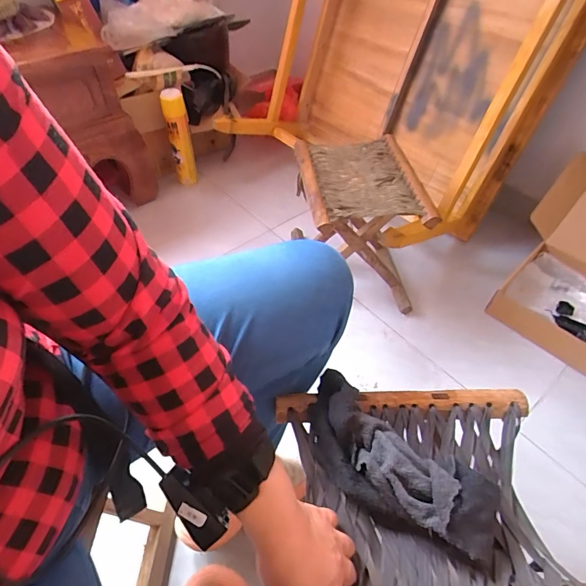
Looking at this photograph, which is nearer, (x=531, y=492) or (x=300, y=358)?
(x=300, y=358)

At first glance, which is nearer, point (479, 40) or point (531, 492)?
point (531, 492)

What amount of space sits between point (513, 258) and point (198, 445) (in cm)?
107.5

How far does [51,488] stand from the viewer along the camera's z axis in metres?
0.29

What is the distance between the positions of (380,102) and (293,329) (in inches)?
41.96

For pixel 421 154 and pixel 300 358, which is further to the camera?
pixel 421 154

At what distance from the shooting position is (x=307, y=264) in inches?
17.49

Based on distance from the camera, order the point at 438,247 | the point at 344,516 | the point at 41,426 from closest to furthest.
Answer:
the point at 41,426 < the point at 344,516 < the point at 438,247

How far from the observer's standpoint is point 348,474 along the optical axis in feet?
1.38

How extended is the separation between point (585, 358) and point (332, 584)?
2.573ft

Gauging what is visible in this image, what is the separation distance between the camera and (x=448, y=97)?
107.2cm

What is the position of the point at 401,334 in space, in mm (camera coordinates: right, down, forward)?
(265, 102, 959)

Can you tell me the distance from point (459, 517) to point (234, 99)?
160.8cm

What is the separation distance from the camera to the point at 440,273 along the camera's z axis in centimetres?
110.1

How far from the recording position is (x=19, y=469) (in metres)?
0.28

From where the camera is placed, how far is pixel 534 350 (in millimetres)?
899

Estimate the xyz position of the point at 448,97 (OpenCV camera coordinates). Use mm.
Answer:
(425, -531, 1070)

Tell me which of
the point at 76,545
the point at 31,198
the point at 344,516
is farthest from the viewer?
the point at 344,516

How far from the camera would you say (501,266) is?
1088mm

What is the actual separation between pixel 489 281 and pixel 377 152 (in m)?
0.47

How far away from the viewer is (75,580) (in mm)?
330

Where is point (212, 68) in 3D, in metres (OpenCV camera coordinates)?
(-0.288, -0.806, 1.410)

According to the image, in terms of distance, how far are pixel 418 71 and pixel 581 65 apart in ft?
1.37
